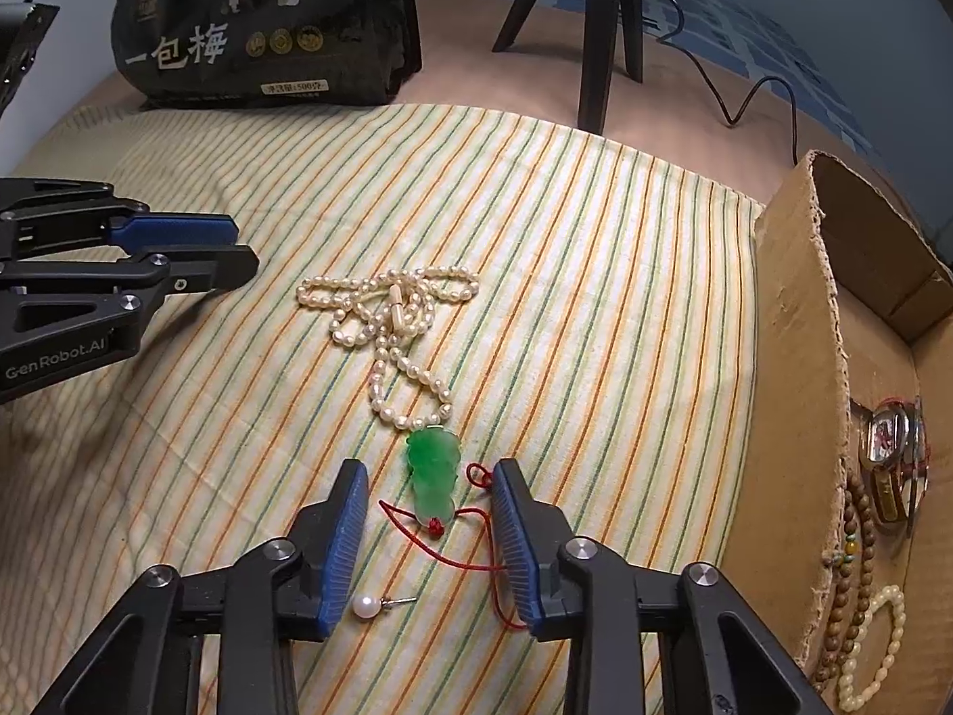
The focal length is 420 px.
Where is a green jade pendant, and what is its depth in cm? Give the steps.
Location: (432, 472)
Opposite edges: (431, 426), (439, 538)
Apparent size = √((439 − 431)² + (538 − 426)²) = 112 px
Actual size ≈ 3.5 cm
Distance = focal length × actual size / apparent size = 420 × 3.5 / 112 = 13.1 cm
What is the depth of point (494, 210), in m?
0.17
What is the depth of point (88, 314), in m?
0.09
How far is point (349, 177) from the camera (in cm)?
18.0
